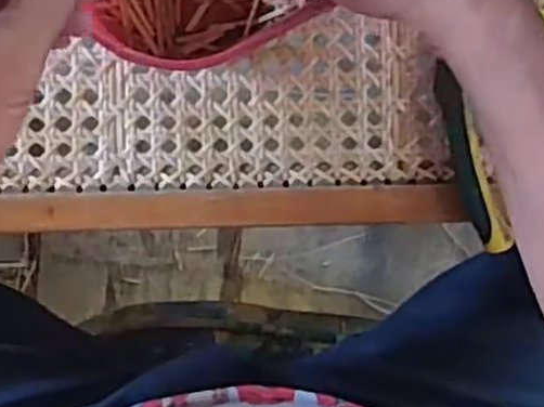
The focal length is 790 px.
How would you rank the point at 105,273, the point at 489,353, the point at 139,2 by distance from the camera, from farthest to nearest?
the point at 105,273 → the point at 489,353 → the point at 139,2

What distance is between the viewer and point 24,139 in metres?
0.45

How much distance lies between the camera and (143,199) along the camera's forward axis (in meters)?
0.46

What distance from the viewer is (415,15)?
33.7cm

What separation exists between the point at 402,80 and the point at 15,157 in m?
0.23

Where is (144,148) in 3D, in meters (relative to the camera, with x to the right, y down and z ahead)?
(-0.074, -0.032, 0.459)

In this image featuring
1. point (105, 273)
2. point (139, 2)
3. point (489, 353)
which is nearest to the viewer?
point (139, 2)

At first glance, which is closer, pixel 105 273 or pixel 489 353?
pixel 489 353

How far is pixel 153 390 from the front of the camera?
0.43m

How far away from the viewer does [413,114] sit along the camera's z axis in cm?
47.6

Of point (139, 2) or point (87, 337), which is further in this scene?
point (87, 337)

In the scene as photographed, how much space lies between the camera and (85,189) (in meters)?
0.46

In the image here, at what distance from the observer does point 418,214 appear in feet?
1.58

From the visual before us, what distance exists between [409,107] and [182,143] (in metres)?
0.14

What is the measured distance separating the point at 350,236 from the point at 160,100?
52.8 centimetres

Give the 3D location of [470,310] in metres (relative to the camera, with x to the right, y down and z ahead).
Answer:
(0.124, 0.066, 0.507)

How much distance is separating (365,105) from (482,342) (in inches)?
6.46

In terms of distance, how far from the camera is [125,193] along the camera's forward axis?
0.46 meters

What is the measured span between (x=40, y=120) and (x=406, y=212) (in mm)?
223

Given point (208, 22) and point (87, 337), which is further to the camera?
point (87, 337)

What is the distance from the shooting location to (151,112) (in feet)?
1.50

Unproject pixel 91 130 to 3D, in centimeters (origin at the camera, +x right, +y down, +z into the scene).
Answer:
(-10.5, -4.3, 45.6)

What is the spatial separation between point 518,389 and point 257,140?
0.21m
